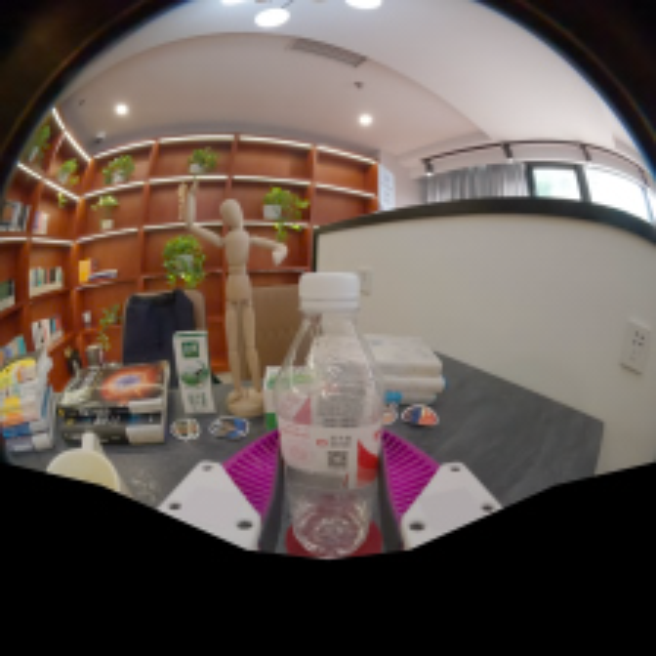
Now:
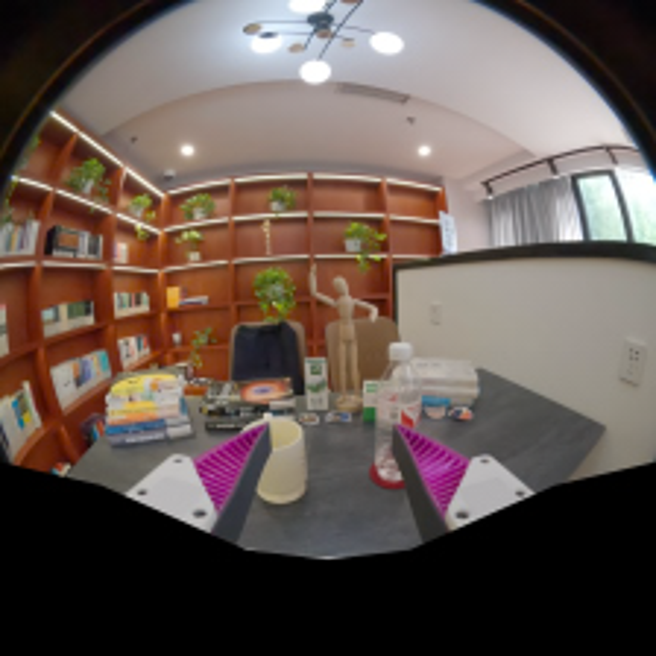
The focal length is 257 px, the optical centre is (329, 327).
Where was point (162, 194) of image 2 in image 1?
[89, 159]
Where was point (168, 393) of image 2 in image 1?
[28, 387]
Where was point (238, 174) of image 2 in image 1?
[164, 134]
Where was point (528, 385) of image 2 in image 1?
[496, 371]
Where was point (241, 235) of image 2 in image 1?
[156, 200]
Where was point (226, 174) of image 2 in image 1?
[153, 135]
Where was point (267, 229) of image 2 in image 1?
[183, 193]
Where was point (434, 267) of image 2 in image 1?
[367, 227]
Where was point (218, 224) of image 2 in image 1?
[134, 187]
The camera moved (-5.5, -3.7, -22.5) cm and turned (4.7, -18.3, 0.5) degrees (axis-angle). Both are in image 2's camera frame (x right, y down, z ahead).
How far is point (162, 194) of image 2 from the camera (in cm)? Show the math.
In image 1: (89, 159)
Lens distortion: too large to triangulate
Depth ≈ 203.9 cm
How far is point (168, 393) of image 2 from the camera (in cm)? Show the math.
In image 1: (28, 387)
Lens distortion: too large to triangulate
Depth ≈ 51.0 cm
